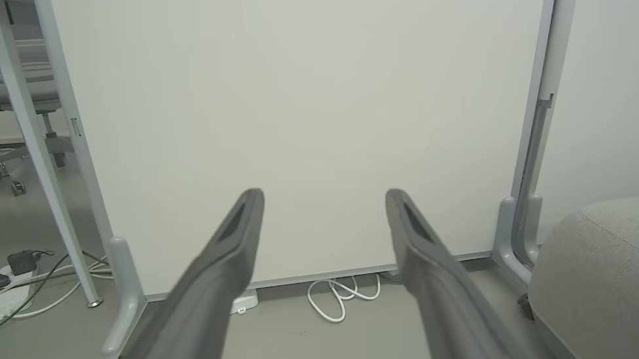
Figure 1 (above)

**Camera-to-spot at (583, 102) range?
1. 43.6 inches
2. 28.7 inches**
2

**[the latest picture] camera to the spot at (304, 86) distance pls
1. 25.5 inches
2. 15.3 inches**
1

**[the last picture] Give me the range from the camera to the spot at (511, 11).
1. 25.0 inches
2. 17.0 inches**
1

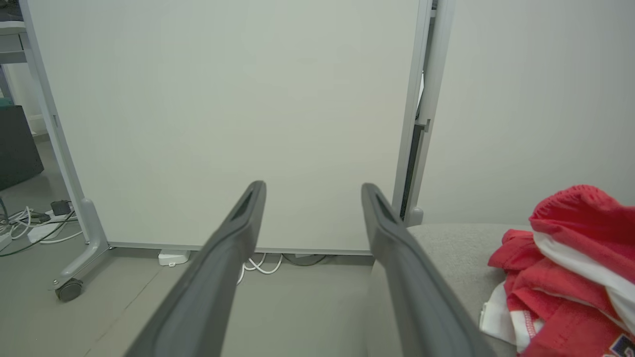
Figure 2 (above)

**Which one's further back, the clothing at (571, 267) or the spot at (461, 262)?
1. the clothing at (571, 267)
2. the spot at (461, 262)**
2

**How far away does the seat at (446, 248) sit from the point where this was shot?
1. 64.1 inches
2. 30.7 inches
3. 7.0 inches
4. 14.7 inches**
4

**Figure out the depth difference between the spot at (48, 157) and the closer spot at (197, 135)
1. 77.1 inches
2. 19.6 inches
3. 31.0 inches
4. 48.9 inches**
4

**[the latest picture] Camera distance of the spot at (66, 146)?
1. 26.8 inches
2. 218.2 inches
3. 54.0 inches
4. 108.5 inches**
1

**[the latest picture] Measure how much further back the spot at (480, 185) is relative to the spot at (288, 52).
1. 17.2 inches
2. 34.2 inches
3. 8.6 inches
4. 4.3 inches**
4

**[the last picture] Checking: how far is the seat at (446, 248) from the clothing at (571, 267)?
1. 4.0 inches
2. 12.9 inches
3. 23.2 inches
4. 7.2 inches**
4

